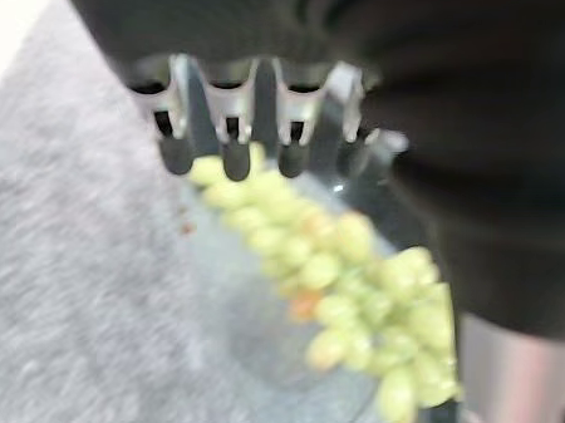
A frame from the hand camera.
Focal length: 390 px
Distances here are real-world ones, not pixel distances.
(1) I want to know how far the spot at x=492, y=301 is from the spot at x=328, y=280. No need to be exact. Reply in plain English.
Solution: Taking depth into account, the spot at x=492, y=301 and the spot at x=328, y=280 are 20 centimetres apart.
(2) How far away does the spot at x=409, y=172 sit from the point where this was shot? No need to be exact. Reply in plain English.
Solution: The distance between the lens and the spot at x=409, y=172 is 6 centimetres.
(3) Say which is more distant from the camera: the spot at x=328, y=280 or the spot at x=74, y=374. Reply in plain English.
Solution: Of the spot at x=328, y=280 and the spot at x=74, y=374, the camera is farther from the spot at x=74, y=374.
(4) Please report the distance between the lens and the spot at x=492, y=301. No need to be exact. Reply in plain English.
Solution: The distance from the camera to the spot at x=492, y=301 comes out to 6 centimetres.
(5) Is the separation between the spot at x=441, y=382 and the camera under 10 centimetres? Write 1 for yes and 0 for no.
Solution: 0
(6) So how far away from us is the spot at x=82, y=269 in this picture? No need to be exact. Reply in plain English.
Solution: The depth of the spot at x=82, y=269 is 64 centimetres.
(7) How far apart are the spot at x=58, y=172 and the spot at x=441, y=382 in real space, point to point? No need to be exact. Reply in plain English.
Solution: The Euclidean distance from the spot at x=58, y=172 to the spot at x=441, y=382 measures 70 centimetres.
